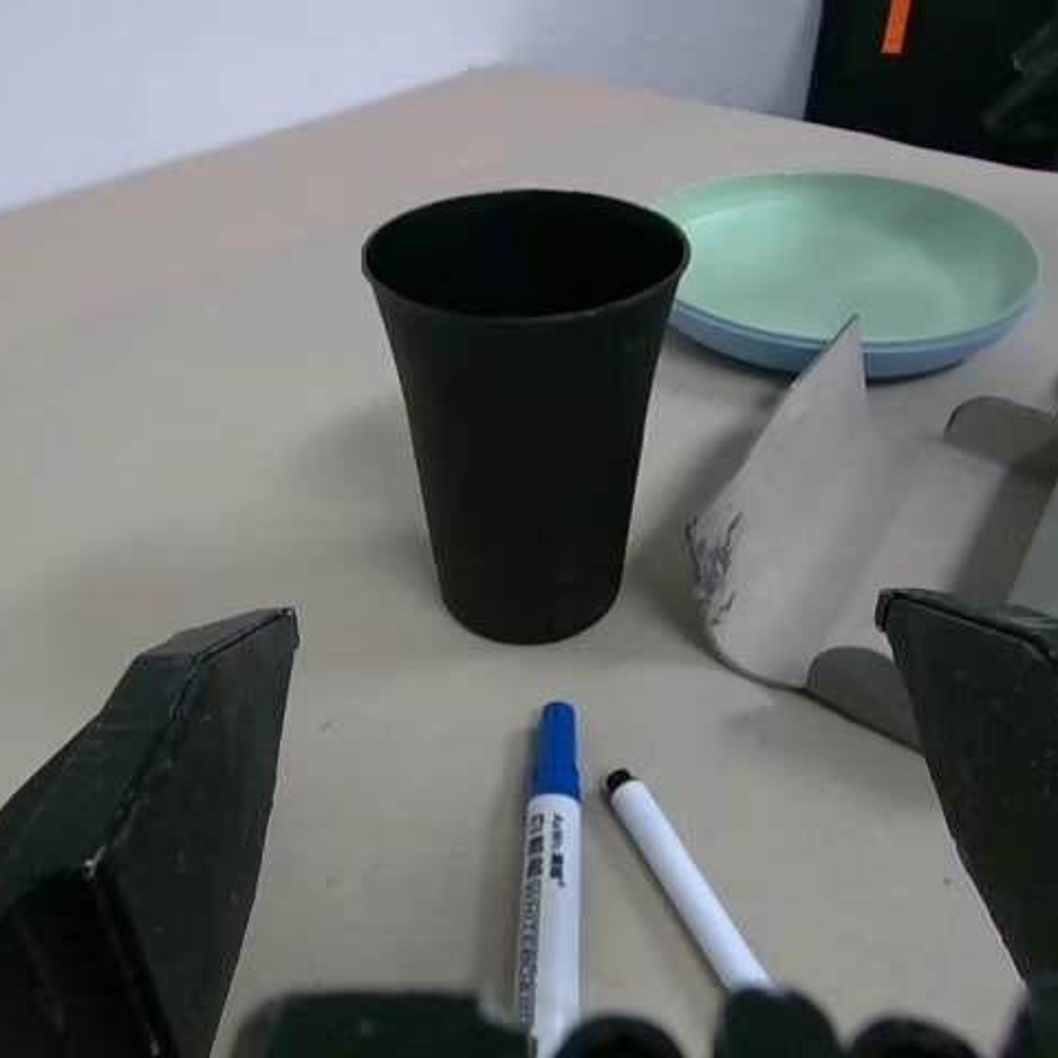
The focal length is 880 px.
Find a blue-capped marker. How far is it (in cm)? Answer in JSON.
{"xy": [549, 924], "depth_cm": 18.5}
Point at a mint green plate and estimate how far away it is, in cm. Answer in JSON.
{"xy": [799, 252], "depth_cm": 47.0}
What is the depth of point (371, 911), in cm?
20.3
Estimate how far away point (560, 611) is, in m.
0.260
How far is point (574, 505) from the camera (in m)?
0.239
